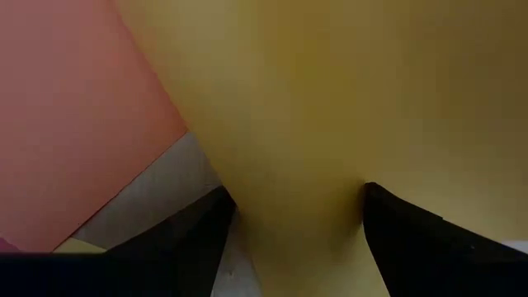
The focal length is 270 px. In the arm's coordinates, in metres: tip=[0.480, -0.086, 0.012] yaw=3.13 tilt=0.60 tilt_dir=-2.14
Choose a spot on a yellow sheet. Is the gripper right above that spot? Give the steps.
Yellow sheet: at (336, 93)
Going straight down, the gripper lands at: (290, 195)
Error right in the image ≈ 0.017 m
Error up in the image ≈ 0.041 m
Image right, in the arm's axes = (cos(yaw), sin(yaw)) = (cos(3.13), sin(3.13)) = (-1.000, 0.012)
Image up, in the arm's axes = (-sin(yaw), cos(yaw)) = (-0.012, -1.000)
Move = error right × image right + error up × image up = 0.017 × (-1.000, 0.012) + 0.041 × (-0.012, -1.000) = (-0.017, -0.041) m
Target = tip + move = (0.480, -0.086) + (-0.017, -0.041) = (0.463, -0.127) m
Distance to move = √((-0.017)² + (-0.041)²) = 0.044 m
Lined up (within 0.02 m)? 0.044 ≥ 0.02, so no
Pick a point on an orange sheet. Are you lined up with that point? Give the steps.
Orange sheet: at (92, 122)
Going straight down, the gripper lands at: (290, 195)
Error right in the image ≈ -0.073 m
Error up in the image ≈ 0.025 m
Image right, in the arm's axes = (cos(yaw), sin(yaw)) = (cos(3.13), sin(3.13)) = (-1.000, 0.012)
Image up, in the arm's axes = (-sin(yaw), cos(yaw)) = (-0.012, -1.000)
Move = error right × image right + error up × image up = -0.073 × (-1.000, 0.012) + 0.025 × (-0.012, -1.000) = (0.073, -0.026) m
Target = tip + move = (0.480, -0.086) + (0.073, -0.026) = (0.553, -0.112) m
Distance to move = √(0.073² + (-0.026)²) = 0.077 m
Lined up (within 0.02 m)? 0.077 ≥ 0.02, so no
